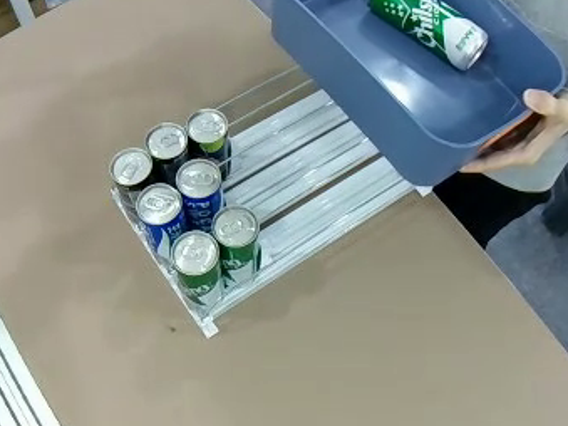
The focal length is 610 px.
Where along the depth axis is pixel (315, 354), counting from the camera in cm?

73.7 centimeters.

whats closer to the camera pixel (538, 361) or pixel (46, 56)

Pixel (538, 361).

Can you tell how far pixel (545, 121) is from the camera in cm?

55.5 centimeters.

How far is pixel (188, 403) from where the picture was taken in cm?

70.6 centimeters.

